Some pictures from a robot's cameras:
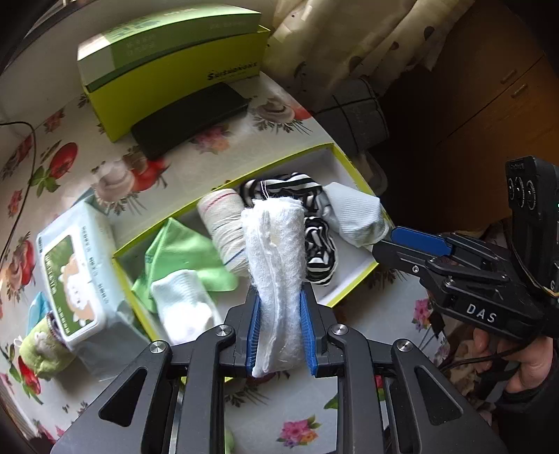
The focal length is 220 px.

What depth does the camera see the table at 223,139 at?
Approximately 25.4cm.
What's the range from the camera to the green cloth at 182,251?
Approximately 18.3cm.
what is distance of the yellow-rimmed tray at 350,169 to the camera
Approximately 25.1cm.
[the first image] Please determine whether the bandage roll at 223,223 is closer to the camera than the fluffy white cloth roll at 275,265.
No.
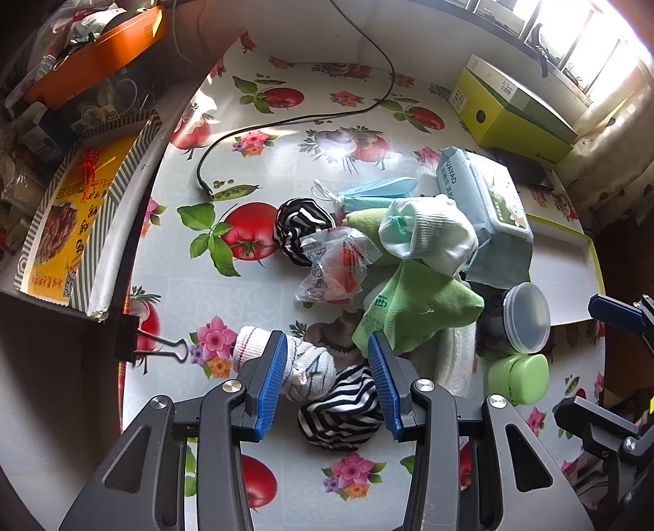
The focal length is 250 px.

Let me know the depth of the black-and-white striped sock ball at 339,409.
Approximately 16.9cm.
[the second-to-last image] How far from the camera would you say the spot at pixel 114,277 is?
Approximately 14.4cm.
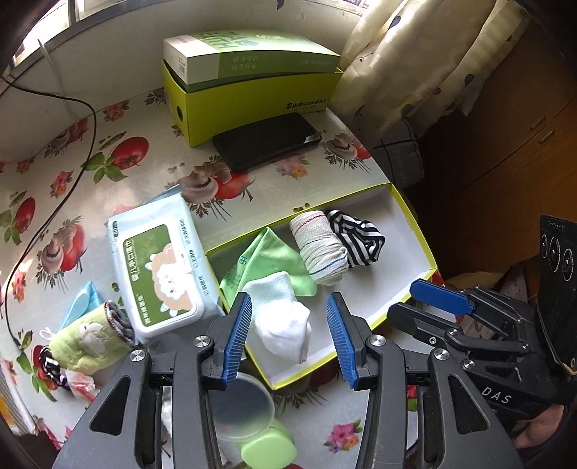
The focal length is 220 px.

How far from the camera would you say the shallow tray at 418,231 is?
Approximately 29.2cm.
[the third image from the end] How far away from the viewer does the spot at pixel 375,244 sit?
Approximately 15.3cm.
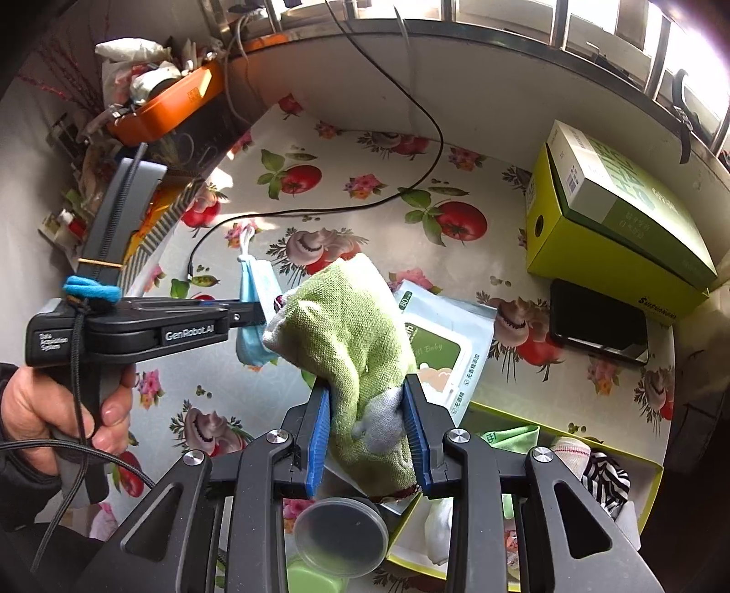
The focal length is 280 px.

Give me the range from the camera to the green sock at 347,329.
Approximately 10.9cm.
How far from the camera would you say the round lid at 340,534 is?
Approximately 15.5cm.
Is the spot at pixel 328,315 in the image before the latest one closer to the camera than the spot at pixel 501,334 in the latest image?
Yes.
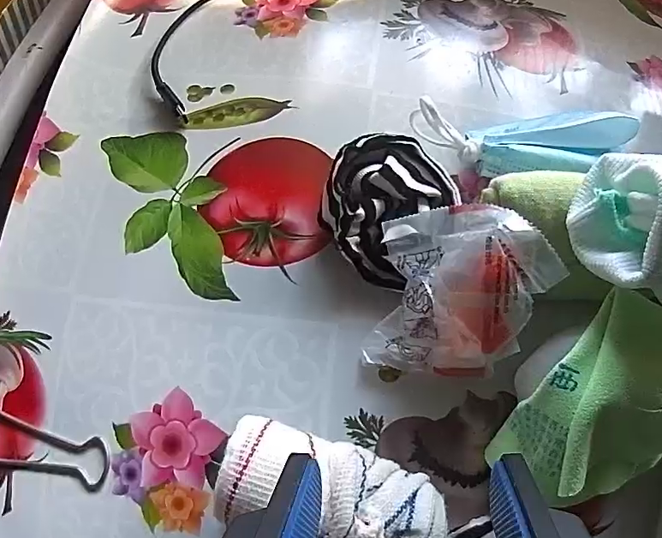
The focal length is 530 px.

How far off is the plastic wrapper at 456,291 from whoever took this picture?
Approximately 18.2cm.
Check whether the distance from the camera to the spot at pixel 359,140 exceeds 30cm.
No.
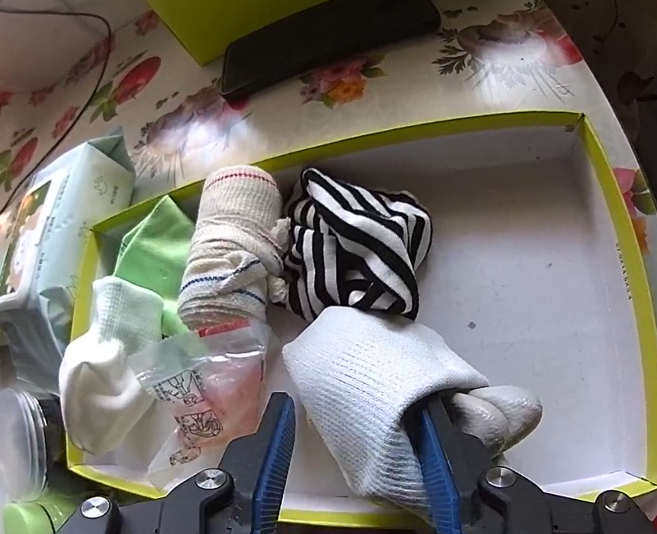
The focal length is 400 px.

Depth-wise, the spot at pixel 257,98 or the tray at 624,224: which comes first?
The tray at 624,224.
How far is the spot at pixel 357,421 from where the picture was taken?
Approximately 10.8cm.
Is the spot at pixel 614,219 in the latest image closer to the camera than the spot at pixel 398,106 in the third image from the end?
Yes.
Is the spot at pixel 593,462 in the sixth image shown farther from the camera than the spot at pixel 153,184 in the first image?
No.
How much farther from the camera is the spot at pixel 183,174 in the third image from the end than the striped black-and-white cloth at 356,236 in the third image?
18.9cm.
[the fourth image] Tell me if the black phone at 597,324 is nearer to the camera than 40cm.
Yes.
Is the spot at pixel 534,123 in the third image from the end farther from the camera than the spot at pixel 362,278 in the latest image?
Yes.
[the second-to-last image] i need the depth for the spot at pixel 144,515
Approximately 18.6cm.
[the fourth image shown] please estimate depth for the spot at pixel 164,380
Approximately 28.4cm.
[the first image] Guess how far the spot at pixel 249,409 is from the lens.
Approximately 17.8cm.
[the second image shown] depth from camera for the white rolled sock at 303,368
Approximately 17.2cm.
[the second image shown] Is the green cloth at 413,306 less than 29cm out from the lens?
Yes.
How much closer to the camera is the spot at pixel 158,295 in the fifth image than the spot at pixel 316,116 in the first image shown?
27.9cm.
